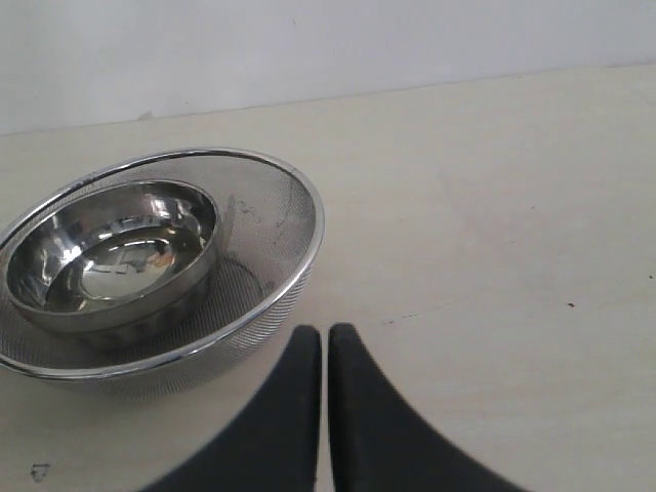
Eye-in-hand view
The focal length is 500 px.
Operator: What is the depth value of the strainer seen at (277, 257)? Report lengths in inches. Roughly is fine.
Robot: Roughly 15 inches from the viewpoint.
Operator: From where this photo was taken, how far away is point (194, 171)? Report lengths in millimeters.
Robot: 406 millimeters or so.
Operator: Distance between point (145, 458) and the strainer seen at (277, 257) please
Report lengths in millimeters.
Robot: I'd say 161 millimeters.
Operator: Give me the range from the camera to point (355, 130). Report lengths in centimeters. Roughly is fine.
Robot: I'd estimate 59 centimeters.
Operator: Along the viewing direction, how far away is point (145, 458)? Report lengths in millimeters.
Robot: Looks like 285 millimeters.
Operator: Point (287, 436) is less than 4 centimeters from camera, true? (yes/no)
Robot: no
